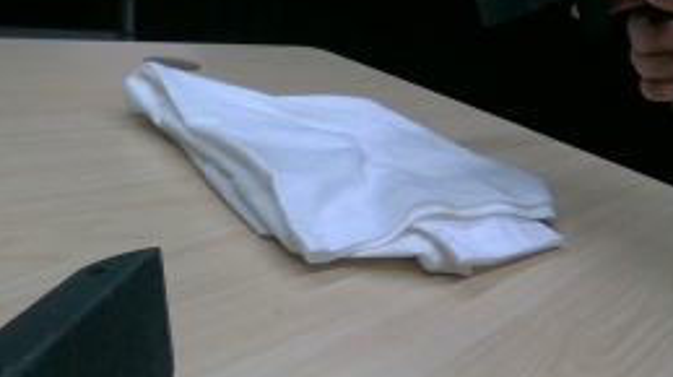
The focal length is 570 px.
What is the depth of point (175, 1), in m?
2.07
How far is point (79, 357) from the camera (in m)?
0.07
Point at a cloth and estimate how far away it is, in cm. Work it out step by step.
Location: (352, 175)
Opposite edges: (183, 150), (552, 224)
Span in pixels = sqrt((552 - 183)**2 + (224 - 150)**2) = 376 px
True span ~ 22.8 cm
Depth = focal length * true span / span in pixels = 570 * 22.8 / 376 = 34.6 cm
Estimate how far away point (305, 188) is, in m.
0.28
